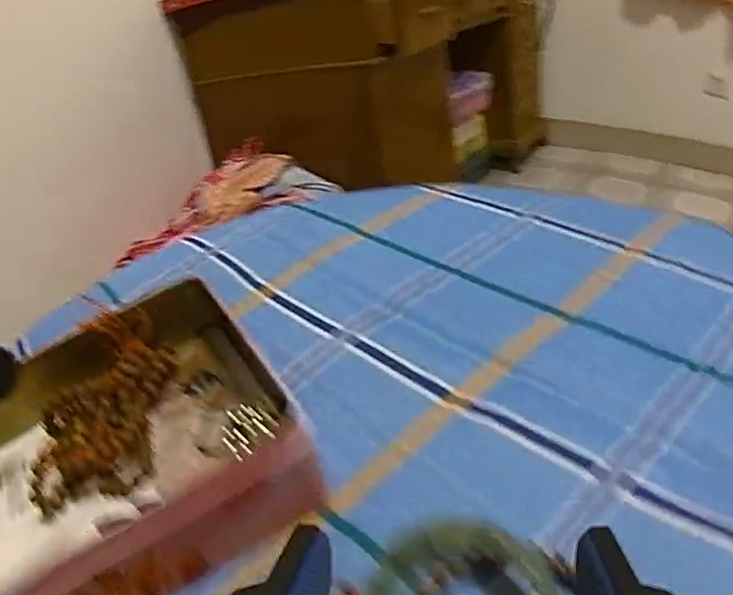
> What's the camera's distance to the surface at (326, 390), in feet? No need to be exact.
around 1 ft
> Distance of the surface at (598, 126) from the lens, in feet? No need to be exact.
around 7 ft
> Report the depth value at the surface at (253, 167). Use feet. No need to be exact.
around 4 ft
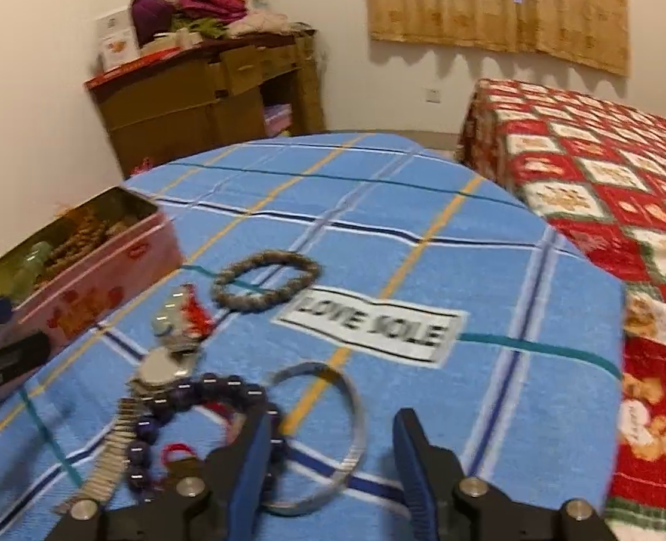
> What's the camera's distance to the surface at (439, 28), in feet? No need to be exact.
around 5 ft
